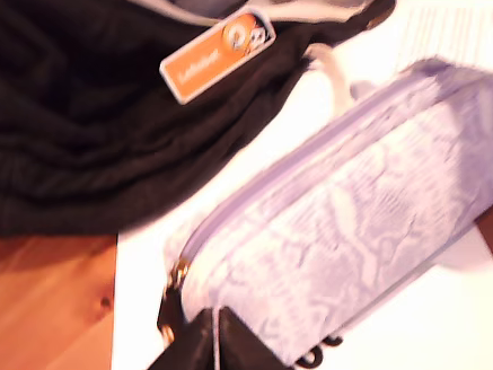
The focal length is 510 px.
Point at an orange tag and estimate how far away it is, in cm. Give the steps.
Position in the image: (199, 64)
Edges: (169, 85), (267, 20)
Size in pixels = √((267 - 169)² + (85 - 20)²) = 118 px
Real size ≈ 10.0 cm
Distance = focal length · real size / size in pixels = 510 · 10.0 / 118 = 43.2 cm
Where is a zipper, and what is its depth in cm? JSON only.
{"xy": [172, 319], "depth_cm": 23.3}
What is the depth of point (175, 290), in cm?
22.1
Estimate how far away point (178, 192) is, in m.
0.337
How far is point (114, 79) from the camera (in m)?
0.396
